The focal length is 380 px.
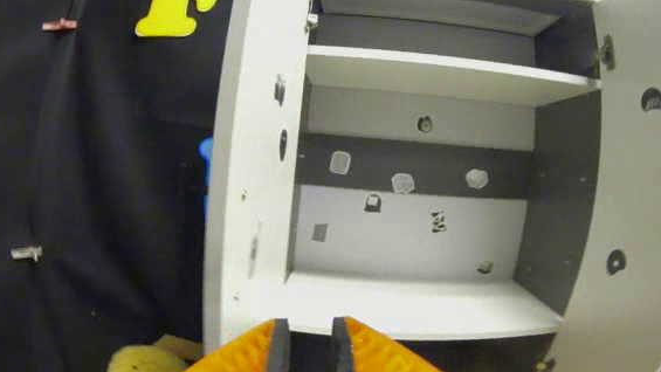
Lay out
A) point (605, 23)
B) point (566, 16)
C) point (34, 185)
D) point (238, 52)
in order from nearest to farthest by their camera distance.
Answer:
point (238, 52), point (605, 23), point (566, 16), point (34, 185)

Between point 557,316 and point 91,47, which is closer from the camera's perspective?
point 557,316

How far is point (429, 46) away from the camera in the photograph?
65.9 centimetres

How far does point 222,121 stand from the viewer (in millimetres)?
213

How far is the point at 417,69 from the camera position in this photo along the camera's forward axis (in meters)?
0.47

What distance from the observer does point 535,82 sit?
0.46 m

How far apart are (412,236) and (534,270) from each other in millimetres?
252

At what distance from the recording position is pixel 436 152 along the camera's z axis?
697mm

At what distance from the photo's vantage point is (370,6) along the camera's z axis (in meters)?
0.58

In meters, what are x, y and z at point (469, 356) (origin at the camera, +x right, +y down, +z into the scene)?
(0.292, 0.408, 0.672)

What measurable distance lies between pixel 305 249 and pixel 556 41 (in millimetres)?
644

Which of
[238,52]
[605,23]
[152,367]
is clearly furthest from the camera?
[152,367]

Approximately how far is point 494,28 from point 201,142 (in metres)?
0.70

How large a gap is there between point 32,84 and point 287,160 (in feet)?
2.81

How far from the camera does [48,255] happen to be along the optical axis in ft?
2.62

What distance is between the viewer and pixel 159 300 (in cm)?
86.1

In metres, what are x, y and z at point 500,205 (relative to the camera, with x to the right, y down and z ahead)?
(0.334, 0.050, 0.687)

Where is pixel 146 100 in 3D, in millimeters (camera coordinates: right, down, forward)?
(-442, -228, 801)

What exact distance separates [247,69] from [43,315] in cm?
111.4

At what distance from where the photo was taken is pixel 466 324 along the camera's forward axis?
44.9 cm

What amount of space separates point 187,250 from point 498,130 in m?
0.76

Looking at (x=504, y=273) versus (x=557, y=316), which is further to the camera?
(x=504, y=273)

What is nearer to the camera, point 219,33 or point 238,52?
point 238,52
